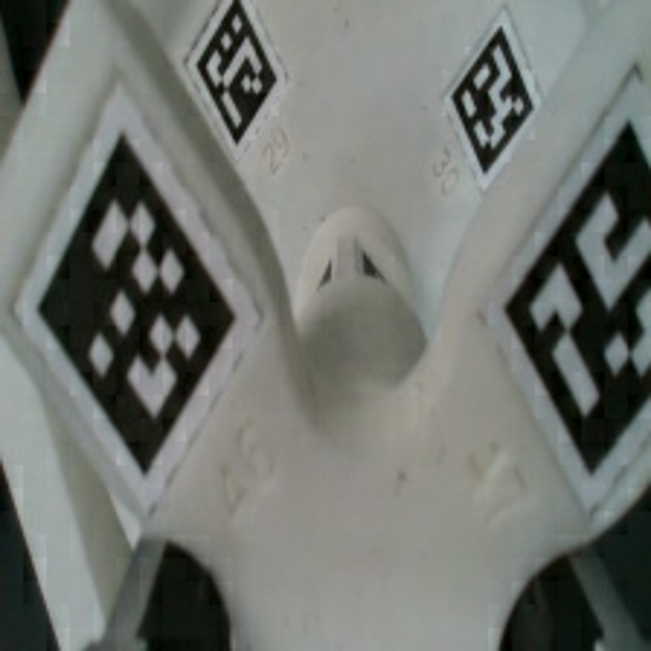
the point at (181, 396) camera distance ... 6.2cm
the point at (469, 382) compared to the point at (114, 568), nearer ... the point at (469, 382)
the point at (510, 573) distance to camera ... 6.9cm
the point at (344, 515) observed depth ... 6.8cm
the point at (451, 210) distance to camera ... 16.5cm
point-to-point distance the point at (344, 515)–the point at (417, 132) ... 11.1cm
